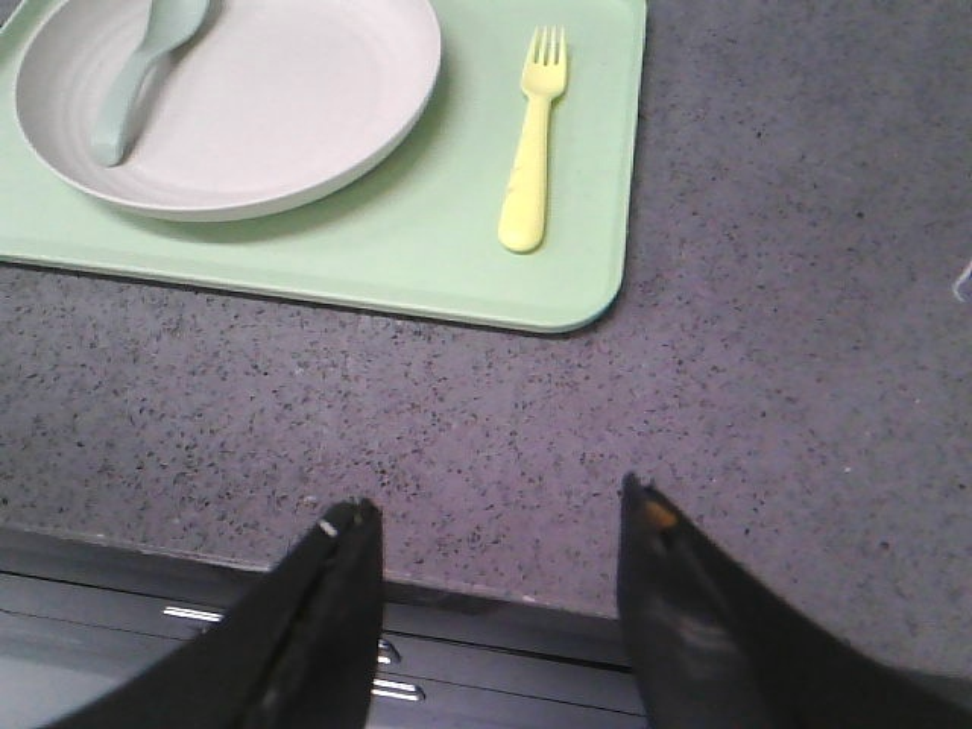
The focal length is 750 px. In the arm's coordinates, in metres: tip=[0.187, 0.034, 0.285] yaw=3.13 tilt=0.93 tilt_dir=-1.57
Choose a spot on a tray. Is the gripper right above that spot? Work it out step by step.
Tray: at (403, 242)
Spot straight below the gripper: (514, 712)
Error right in the image ≈ -0.047 m
Error up in the image ≈ 0.212 m
Image right, in the arm's axes = (cos(yaw), sin(yaw)) = (cos(3.13), sin(3.13)) = (-1.000, 0.012)
Image up, in the arm's axes = (-sin(yaw), cos(yaw)) = (-0.012, -1.000)
Move = error right × image right + error up × image up = -0.047 × (-1.000, 0.012) + 0.212 × (-0.012, -1.000) = (0.044, -0.213) m
New position = tip + move = (0.187, 0.034) + (0.044, -0.213) = (0.231, -0.179) m
Distance to move = √(0.044² + (-0.213)²) = 0.217 m
Lined up (within 0.02 m)? 0.217 ≥ 0.02, so no
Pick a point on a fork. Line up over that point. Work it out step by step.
Fork: at (544, 67)
Spot straight below the gripper: (514, 712)
Error right in the image ≈ 0.030 m
Error up in the image ≈ 0.334 m
Image right, in the arm's axes = (cos(yaw), sin(yaw)) = (cos(3.13), sin(3.13)) = (-1.000, 0.012)
Image up, in the arm's axes = (-sin(yaw), cos(yaw)) = (-0.012, -1.000)
Move = error right × image right + error up × image up = 0.030 × (-1.000, 0.012) + 0.334 × (-0.012, -1.000) = (-0.034, -0.334) m
New position = tip + move = (0.187, 0.034) + (-0.034, -0.334) = (0.153, -0.300) m
Distance to move = √((-0.034)² + (-0.334)²) = 0.336 m
Lined up already (within 0.02 m)? 0.336 ≥ 0.02, so no
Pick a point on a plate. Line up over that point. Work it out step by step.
Plate: at (292, 94)
Spot straight below the gripper: (514, 712)
Error right in the image ≈ -0.114 m
Error up in the image ≈ 0.319 m
Image right, in the arm's axes = (cos(yaw), sin(yaw)) = (cos(3.13), sin(3.13)) = (-1.000, 0.012)
Image up, in the arm's axes = (-sin(yaw), cos(yaw)) = (-0.012, -1.000)
Move = error right × image right + error up × image up = -0.114 × (-1.000, 0.012) + 0.319 × (-0.012, -1.000) = (0.110, -0.320) m
New position = tip + move = (0.187, 0.034) + (0.110, -0.320) = (0.297, -0.286) m
Distance to move = √(0.110² + (-0.320)²) = 0.338 m
Lined up already (within 0.02 m)? 0.338 ≥ 0.02, so no
